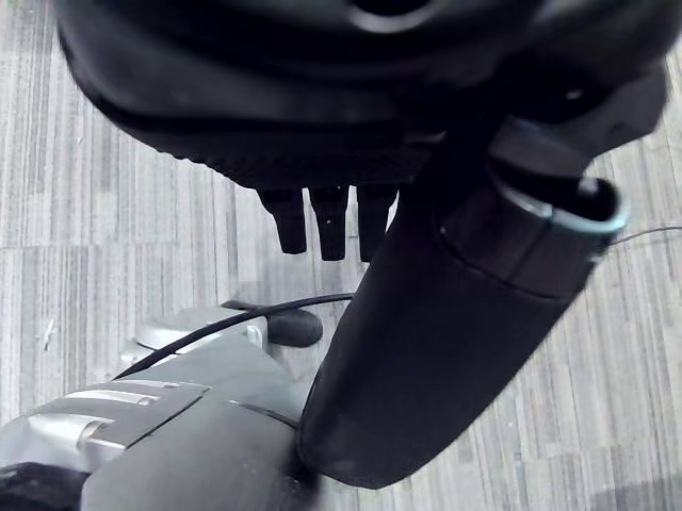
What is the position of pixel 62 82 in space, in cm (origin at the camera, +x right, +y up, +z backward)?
(-57.4, 36.7, -61.8)

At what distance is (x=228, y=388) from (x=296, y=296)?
50.4 cm

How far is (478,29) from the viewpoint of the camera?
0.142 feet

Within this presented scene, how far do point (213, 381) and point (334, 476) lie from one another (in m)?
0.089

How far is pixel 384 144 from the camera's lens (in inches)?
2.52

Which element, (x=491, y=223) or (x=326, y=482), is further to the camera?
(x=326, y=482)

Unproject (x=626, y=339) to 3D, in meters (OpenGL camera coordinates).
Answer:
(0.631, -0.161, -0.758)

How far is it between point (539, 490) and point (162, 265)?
35.57 inches

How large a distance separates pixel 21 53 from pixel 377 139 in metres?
0.950

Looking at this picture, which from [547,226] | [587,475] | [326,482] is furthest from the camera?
[587,475]

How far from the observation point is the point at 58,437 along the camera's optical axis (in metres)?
0.075

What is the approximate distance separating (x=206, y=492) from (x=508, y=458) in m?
0.786

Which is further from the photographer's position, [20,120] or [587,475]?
[587,475]

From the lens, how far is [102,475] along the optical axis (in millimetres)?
69

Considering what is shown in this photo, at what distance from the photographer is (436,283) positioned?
0.054 m

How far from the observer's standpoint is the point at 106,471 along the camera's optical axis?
71 mm

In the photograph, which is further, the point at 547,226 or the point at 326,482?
the point at 326,482

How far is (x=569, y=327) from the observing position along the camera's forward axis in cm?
73.5

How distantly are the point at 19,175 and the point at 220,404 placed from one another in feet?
2.570

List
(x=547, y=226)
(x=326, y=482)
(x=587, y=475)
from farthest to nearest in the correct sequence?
1. (x=587, y=475)
2. (x=326, y=482)
3. (x=547, y=226)

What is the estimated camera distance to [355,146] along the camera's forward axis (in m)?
0.065

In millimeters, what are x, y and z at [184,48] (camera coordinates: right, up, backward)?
(-24, 31, -45)

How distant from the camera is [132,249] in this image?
0.614 meters
